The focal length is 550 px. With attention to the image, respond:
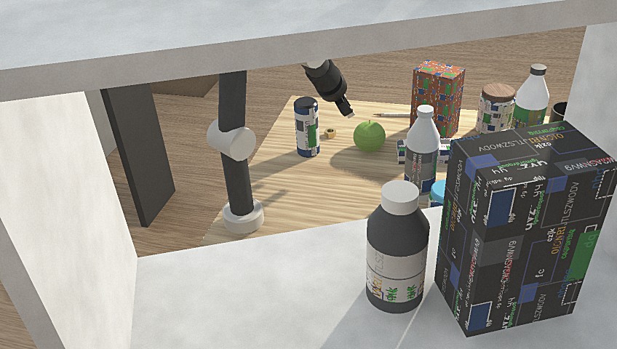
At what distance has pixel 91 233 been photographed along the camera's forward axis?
409 mm

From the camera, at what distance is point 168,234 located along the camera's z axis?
240.5 centimetres

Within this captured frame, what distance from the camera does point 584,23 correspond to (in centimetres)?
26.3

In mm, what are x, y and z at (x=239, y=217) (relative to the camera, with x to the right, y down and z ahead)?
(-133, 81, 1044)

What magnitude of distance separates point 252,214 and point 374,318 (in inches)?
23.20

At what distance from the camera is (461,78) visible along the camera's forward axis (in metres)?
1.22

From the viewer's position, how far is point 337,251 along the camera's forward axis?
554mm

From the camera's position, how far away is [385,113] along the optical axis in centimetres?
138.8

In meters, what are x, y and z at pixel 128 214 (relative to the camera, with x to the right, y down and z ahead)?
(-0.834, 0.184, 2.536)

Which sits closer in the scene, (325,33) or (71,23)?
(325,33)

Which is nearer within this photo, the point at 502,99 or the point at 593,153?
the point at 593,153

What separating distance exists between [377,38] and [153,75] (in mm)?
100

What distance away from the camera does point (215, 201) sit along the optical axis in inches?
101.49

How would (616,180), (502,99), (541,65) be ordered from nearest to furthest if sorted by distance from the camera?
(616,180) → (541,65) → (502,99)

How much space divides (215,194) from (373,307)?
218.9 centimetres

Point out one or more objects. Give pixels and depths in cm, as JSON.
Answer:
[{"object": "box", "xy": [520, 224], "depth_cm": 39.6}, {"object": "can", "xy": [307, 126], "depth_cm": 120.7}, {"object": "jar", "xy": [495, 108], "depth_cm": 123.6}]

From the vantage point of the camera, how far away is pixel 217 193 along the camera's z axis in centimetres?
263.2

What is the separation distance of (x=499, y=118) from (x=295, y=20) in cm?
109.2
